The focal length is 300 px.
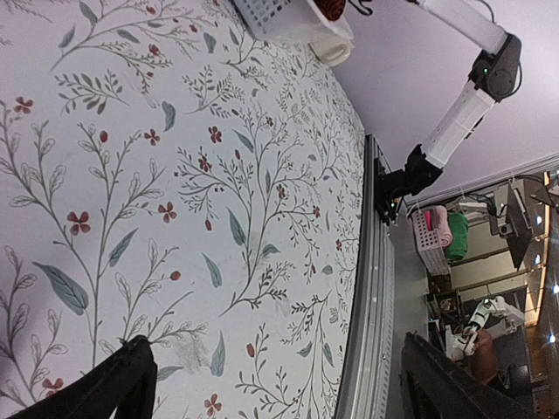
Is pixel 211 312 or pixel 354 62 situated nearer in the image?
pixel 211 312

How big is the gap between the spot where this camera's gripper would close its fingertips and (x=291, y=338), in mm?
171

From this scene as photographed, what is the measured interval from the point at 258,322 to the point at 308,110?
0.34 meters

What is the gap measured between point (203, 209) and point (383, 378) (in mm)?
385

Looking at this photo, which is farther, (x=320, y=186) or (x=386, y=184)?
(x=386, y=184)

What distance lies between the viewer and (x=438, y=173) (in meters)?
0.56

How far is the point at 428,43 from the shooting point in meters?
0.60

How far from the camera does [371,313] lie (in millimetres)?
416

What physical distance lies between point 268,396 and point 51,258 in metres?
0.19

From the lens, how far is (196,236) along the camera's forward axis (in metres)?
0.20

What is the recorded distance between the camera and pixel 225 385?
0.18 metres

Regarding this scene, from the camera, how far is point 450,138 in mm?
516

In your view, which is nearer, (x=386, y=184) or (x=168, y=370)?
(x=168, y=370)

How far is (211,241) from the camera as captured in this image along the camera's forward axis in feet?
0.69

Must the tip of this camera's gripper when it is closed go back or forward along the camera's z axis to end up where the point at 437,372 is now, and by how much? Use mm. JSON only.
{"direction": "back", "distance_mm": 24}

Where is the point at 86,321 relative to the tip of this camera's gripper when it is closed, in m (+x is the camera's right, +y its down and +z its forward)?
(-0.096, 0.007, 0.028)

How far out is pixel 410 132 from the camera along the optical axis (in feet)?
2.59

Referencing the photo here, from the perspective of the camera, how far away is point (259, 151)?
0.30 meters

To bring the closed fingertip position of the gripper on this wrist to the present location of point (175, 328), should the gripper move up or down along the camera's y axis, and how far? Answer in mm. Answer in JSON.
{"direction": "down", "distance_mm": 23}

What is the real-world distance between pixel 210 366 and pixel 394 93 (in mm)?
769

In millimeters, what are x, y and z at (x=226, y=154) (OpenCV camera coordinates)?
(-44, -44, 255)

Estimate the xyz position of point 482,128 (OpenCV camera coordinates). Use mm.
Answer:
(587, -218, 695)

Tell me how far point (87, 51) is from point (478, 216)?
112.1 centimetres

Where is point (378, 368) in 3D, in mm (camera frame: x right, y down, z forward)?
(152, 245, 383)

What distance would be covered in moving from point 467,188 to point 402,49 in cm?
50.4

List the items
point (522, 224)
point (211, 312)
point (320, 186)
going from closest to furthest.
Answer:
point (211, 312), point (320, 186), point (522, 224)

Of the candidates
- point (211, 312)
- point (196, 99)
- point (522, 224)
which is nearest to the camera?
point (211, 312)
